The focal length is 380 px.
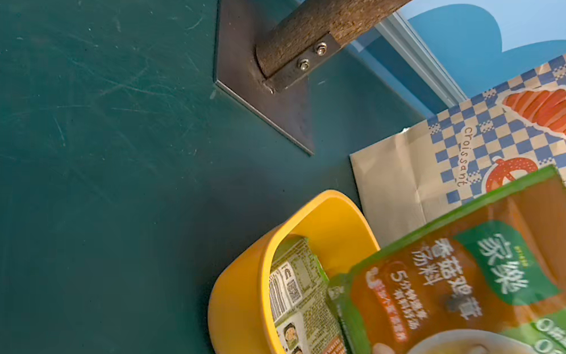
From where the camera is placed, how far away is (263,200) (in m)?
0.32

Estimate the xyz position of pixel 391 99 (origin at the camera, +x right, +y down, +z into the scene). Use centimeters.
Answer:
(18.3, -11.9, 67.2)

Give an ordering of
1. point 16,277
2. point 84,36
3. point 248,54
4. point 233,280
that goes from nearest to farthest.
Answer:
point 16,277
point 233,280
point 84,36
point 248,54

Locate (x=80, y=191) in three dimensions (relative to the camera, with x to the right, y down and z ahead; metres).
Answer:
(-0.110, 0.008, 0.200)

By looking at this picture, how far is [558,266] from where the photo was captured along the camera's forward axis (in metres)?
0.23

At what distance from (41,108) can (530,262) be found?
0.957 feet

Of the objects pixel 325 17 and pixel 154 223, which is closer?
pixel 154 223

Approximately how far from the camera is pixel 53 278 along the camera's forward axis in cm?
17.4

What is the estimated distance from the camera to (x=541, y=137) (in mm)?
363

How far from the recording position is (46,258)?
175 millimetres

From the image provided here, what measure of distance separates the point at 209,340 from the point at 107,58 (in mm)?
179

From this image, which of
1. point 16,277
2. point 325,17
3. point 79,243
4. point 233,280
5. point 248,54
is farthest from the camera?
point 248,54

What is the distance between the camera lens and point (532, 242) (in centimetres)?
23.8

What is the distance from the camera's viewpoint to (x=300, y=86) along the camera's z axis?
0.42 metres

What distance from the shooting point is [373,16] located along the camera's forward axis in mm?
331

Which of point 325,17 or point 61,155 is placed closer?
point 61,155

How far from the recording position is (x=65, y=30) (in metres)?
0.23

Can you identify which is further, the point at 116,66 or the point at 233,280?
the point at 116,66

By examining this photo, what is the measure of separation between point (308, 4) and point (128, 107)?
0.19 metres

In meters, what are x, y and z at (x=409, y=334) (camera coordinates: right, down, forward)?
(0.088, 0.104, 0.266)

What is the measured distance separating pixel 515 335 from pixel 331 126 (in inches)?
11.05

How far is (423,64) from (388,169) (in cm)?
28.9

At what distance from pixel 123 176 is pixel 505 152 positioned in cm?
34.2
